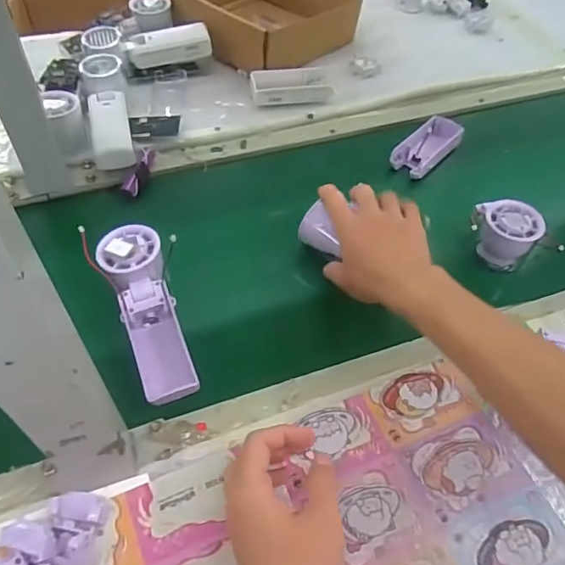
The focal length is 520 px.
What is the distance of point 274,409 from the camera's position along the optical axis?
0.44 m

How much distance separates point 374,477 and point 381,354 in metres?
0.11

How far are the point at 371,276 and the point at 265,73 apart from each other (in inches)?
15.04

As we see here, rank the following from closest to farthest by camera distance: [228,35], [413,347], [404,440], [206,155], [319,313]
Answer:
[404,440] → [413,347] → [319,313] → [206,155] → [228,35]

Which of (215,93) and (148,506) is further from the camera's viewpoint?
(215,93)

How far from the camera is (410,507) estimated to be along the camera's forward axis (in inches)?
15.52

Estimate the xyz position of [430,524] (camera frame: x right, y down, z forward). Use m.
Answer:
(0.110, 0.181, 0.389)

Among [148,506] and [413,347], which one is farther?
[413,347]

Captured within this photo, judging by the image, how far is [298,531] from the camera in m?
0.31

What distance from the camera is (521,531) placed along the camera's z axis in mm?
390

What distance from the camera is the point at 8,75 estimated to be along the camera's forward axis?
47.1 cm

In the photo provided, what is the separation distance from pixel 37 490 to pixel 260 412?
17.9 centimetres

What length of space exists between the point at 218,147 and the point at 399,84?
0.918ft

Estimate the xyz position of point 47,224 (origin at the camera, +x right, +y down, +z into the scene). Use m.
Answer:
(-0.253, -0.062, 0.550)

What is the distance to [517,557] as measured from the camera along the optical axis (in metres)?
0.38

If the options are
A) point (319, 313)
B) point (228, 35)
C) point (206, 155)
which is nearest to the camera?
point (319, 313)

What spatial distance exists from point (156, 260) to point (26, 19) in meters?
0.95

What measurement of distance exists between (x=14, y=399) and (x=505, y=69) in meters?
0.79

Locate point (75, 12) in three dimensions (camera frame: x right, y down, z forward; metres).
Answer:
(-0.474, -0.617, 1.169)

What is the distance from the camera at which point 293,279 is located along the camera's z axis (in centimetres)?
56.1

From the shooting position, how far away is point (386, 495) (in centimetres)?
39.9

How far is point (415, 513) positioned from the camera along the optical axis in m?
0.39

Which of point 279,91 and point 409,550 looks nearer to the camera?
point 409,550
